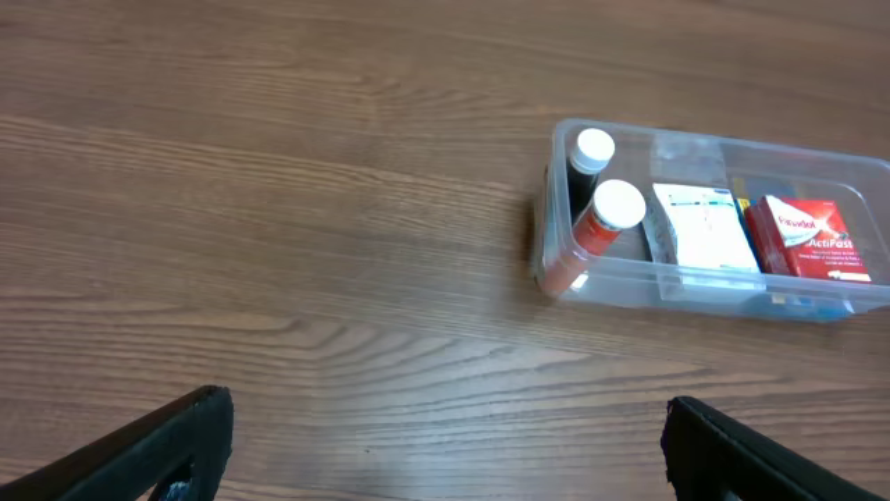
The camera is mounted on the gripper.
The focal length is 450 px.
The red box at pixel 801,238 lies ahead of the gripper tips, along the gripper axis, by 281 mm.
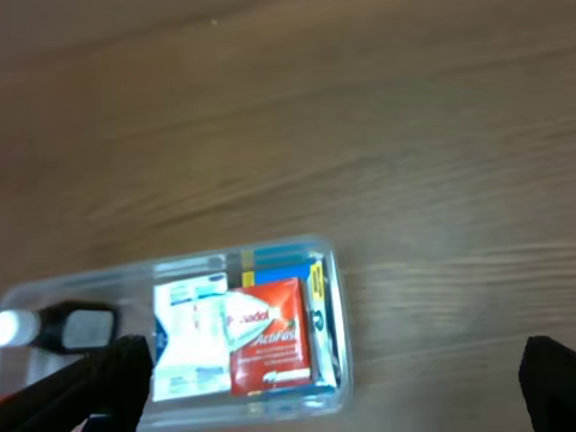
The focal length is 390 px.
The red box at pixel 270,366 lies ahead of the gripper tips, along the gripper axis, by 165 mm.
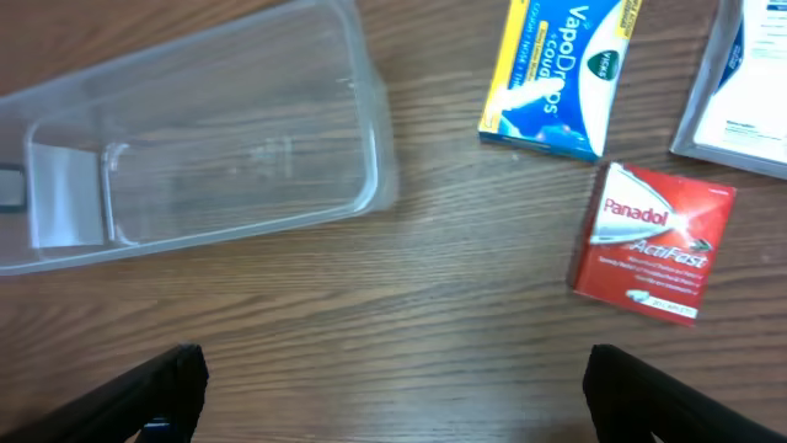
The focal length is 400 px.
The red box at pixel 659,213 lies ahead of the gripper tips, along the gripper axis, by 152 mm.
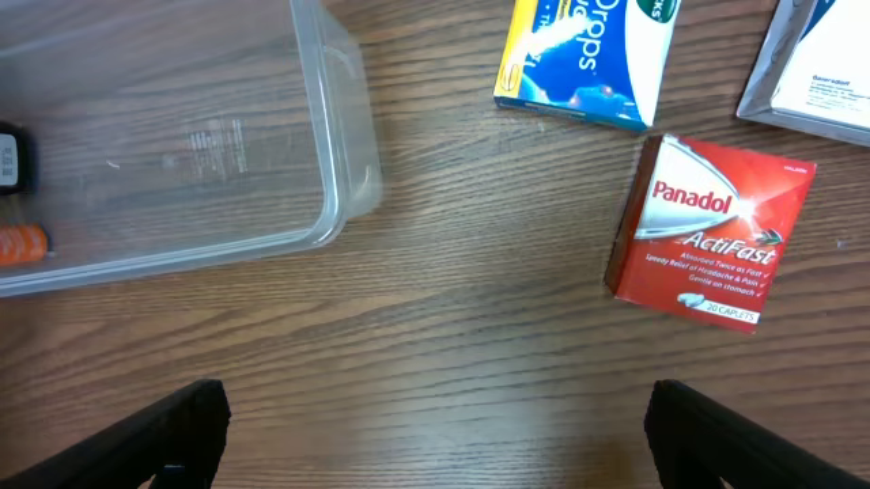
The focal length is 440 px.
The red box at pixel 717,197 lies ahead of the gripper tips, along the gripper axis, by 133 mm.
